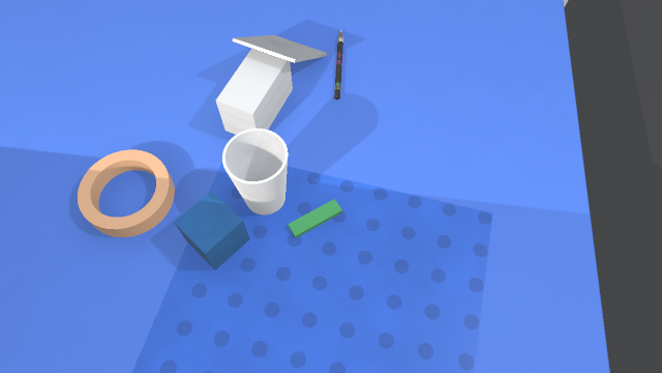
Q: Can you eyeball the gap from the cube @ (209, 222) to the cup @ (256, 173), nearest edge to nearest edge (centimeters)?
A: 2.0 cm
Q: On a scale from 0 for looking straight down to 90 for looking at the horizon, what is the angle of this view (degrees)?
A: 28°
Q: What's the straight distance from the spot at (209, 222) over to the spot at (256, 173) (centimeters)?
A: 9.2 cm
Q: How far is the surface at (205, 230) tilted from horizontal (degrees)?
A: 0°
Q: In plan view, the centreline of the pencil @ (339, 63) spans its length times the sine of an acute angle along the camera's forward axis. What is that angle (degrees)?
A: 87°
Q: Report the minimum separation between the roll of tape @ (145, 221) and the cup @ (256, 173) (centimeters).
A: 8.4 cm
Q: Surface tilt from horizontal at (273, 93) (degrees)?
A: 89°
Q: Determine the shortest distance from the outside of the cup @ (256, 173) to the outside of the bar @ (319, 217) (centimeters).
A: 2.4 cm
